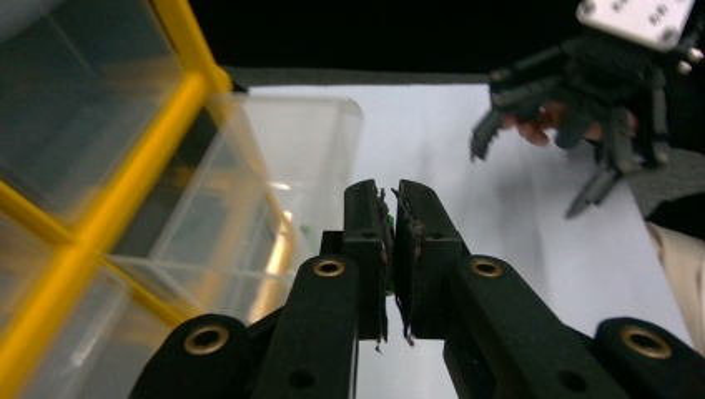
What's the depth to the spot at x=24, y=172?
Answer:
Approximately 0.129m
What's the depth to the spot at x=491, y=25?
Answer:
Approximately 1.246m
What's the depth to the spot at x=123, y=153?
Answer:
Approximately 0.172m
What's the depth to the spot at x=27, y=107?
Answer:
Approximately 0.130m
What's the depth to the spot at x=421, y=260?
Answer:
Approximately 0.077m
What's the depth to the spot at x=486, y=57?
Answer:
Approximately 1.340m
